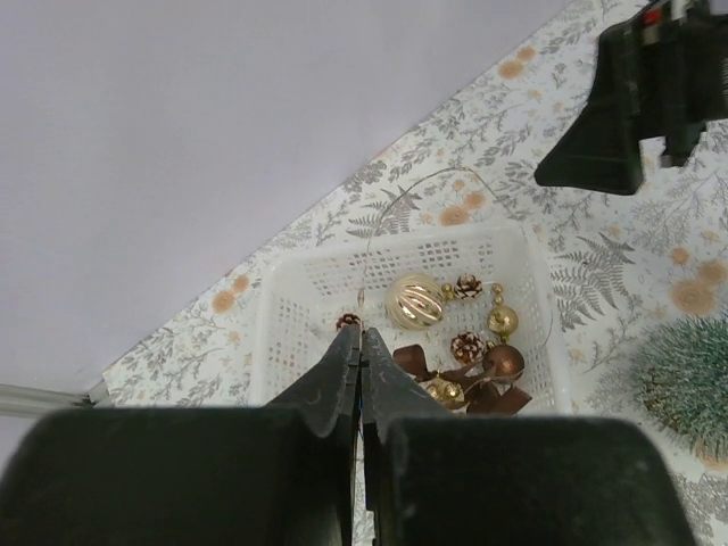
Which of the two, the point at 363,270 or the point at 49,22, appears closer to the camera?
the point at 49,22

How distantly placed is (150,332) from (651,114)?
731 mm

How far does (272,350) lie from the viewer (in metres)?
0.562

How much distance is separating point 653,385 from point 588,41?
1.853 feet

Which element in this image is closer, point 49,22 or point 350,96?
point 49,22

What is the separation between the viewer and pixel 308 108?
0.594 meters

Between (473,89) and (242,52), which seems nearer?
(242,52)

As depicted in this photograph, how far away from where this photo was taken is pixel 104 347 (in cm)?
69.1

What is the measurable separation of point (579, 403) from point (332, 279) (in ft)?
1.139

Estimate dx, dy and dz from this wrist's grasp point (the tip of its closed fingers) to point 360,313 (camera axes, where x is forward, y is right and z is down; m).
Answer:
(0.496, -0.006, 0.033)

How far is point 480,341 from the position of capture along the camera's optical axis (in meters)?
0.544

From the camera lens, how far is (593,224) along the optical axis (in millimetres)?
600

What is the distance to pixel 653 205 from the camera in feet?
1.925

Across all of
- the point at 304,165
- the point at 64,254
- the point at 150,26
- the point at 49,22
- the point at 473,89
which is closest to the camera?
the point at 49,22

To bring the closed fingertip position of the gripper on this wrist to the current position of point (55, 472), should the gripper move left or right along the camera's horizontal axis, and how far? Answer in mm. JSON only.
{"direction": "left", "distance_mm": 20}

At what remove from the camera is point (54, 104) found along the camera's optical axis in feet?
1.367

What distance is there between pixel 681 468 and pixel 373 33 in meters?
0.623

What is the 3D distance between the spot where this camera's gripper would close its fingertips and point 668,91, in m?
0.242

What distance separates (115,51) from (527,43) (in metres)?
0.640

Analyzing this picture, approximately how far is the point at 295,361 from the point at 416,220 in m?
0.277

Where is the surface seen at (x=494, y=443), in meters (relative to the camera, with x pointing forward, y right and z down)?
(0.033, 0.010, 0.012)

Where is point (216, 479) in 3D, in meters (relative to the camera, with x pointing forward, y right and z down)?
(0.031, -0.010, 0.014)

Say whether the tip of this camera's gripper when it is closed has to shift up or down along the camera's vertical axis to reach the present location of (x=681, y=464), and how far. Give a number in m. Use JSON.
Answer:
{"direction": "down", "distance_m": 0.183}

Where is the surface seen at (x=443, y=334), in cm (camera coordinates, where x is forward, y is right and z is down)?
(59.9, 10.4, 7.8)

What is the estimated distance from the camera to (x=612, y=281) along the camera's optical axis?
0.564 meters

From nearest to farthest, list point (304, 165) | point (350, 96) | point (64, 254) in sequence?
1. point (64, 254)
2. point (350, 96)
3. point (304, 165)

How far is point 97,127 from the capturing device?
1.488 ft
